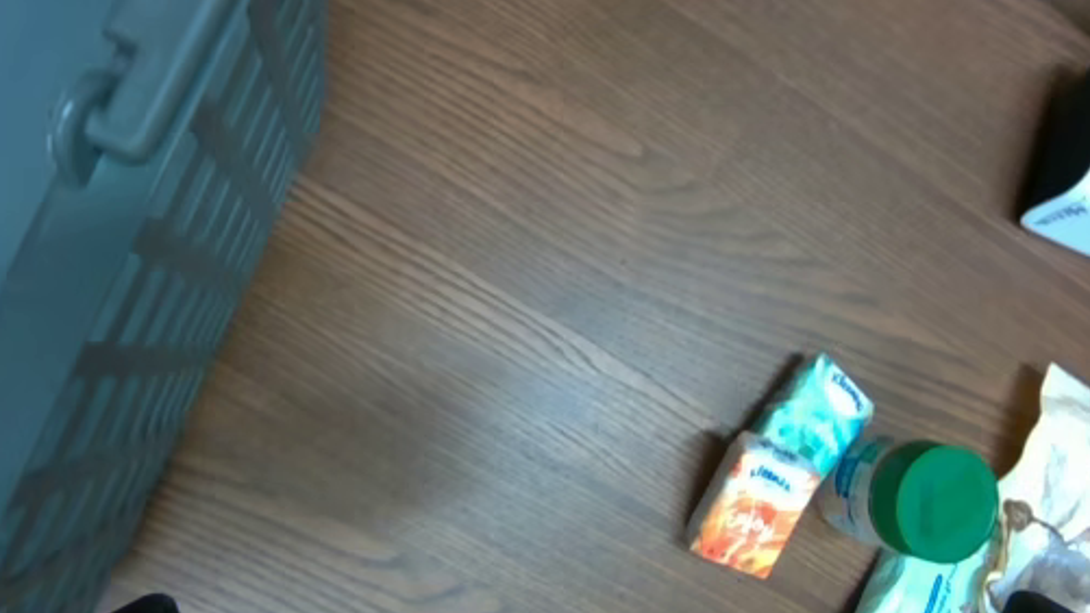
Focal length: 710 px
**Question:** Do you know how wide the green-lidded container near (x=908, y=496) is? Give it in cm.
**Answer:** The green-lidded container near (x=908, y=496): about 6.0 centimetres.

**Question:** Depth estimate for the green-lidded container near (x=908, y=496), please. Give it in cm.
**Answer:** 37.7 centimetres.

